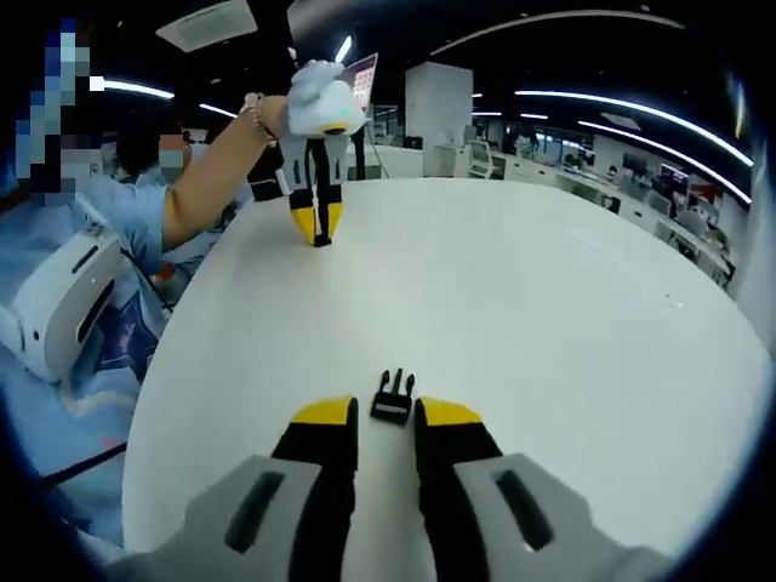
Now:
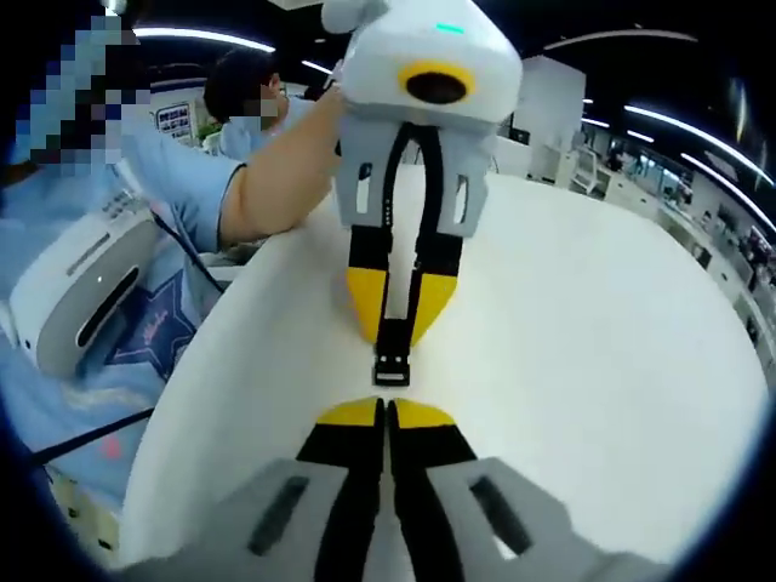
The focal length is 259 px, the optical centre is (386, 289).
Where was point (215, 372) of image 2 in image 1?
[185, 346]
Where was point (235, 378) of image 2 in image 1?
[202, 344]
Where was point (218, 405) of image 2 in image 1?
[193, 364]
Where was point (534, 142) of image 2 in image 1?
[427, 145]
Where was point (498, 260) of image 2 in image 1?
[385, 233]
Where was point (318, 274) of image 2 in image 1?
[248, 270]
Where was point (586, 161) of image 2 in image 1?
[480, 152]
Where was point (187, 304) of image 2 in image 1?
[147, 318]
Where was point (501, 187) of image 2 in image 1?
[389, 187]
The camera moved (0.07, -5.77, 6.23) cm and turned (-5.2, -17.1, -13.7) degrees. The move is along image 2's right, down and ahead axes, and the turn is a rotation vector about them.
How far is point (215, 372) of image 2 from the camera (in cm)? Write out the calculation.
In image 1: (185, 346)
Lens distortion: too large to triangulate
Estimated depth ~ 13.4 cm
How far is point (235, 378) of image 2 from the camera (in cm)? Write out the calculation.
In image 1: (202, 344)
Lens distortion: too large to triangulate
Estimated depth ~ 13.2 cm
